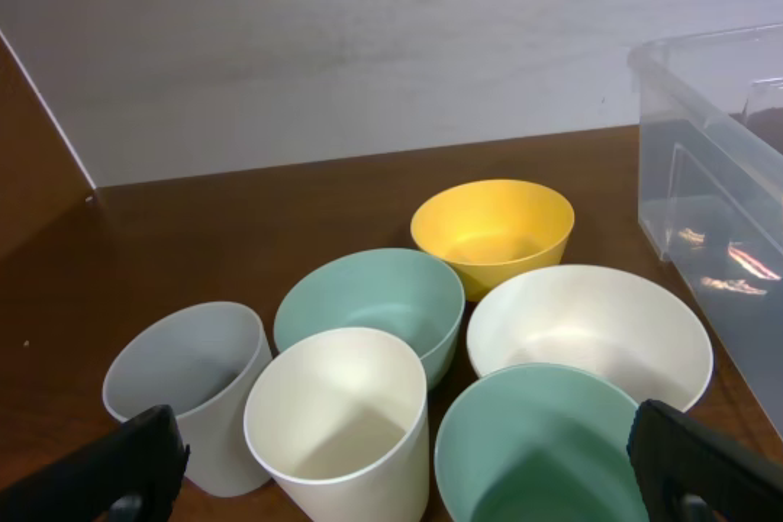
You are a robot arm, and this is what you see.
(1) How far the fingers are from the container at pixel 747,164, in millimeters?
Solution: About 189 millimeters
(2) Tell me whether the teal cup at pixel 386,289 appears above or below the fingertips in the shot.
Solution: Above
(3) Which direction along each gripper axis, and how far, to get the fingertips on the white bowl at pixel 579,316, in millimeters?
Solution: 105 millimeters right, 88 millimeters down, 180 millimeters forward
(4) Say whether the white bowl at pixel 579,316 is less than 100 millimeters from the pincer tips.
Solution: No
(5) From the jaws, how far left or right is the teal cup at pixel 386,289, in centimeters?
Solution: 1.9 centimeters left
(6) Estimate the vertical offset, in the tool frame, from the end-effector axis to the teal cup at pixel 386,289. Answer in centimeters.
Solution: 9.7 centimeters down
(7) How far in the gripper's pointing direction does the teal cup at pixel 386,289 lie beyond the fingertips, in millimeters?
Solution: About 231 millimeters
